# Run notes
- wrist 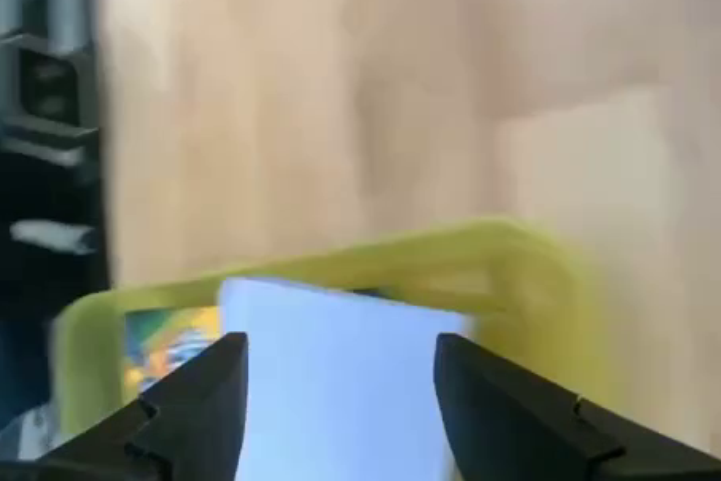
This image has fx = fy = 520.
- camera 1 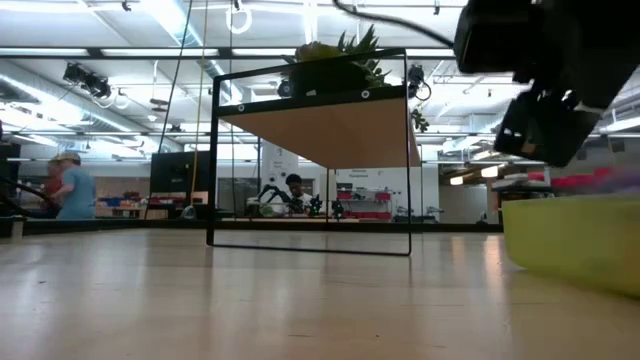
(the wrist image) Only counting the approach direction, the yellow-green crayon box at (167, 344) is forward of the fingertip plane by 90 millimeters.
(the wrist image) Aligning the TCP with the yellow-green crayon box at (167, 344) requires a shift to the left.
